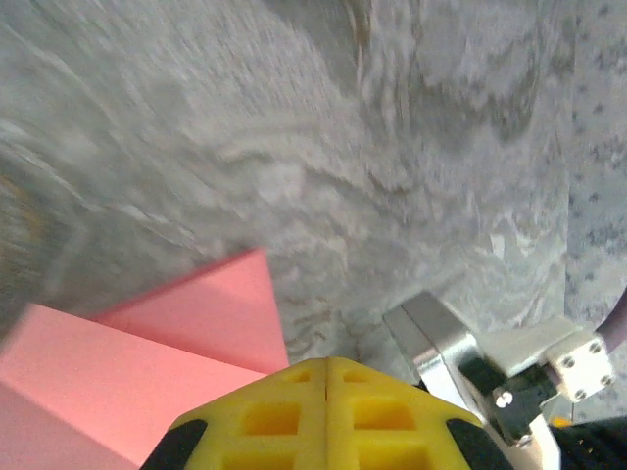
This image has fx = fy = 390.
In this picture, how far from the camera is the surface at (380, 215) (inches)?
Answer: 7.8
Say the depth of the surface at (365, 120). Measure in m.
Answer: 0.182
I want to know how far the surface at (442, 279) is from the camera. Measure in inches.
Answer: 9.9
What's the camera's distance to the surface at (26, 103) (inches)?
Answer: 3.6
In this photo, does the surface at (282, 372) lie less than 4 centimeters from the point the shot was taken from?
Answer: no
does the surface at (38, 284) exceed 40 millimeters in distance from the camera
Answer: yes
